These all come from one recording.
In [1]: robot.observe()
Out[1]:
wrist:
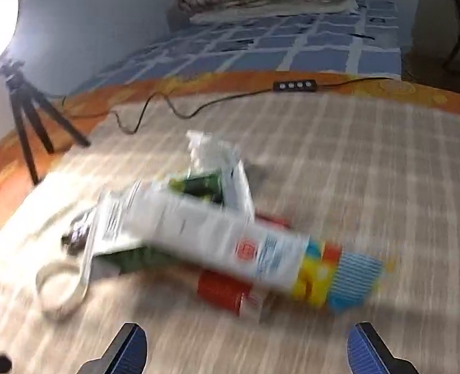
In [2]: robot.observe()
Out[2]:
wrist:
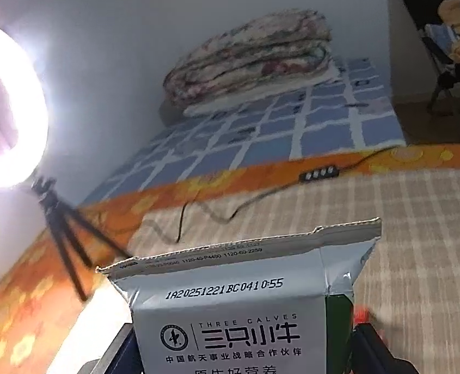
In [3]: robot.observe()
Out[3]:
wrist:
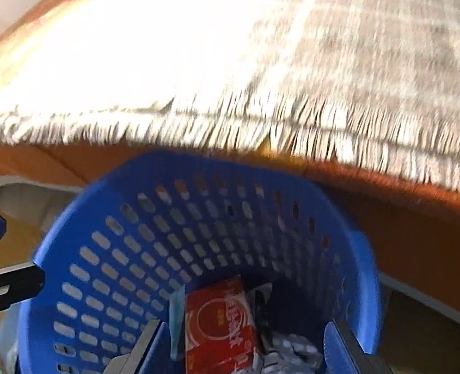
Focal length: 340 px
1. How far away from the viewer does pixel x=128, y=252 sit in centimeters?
Its depth is about 30.8 centimeters.
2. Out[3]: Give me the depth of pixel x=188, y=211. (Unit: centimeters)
Roughly 31.1 centimeters from the viewpoint.
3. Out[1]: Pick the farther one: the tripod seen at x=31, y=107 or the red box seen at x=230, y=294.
That would be the tripod.
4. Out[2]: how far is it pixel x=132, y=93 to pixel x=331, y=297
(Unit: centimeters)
Around 146.3 centimeters.
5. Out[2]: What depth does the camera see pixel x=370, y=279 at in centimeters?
32.1 centimeters.
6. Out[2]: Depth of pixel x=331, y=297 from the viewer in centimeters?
The depth is 8.3 centimeters.
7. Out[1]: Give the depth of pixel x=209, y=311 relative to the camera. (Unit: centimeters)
It's roughly 23.4 centimeters from the lens.
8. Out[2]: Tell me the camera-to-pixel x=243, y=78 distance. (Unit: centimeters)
About 132.8 centimeters.
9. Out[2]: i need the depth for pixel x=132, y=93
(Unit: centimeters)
Somewhere near 140.1 centimeters.
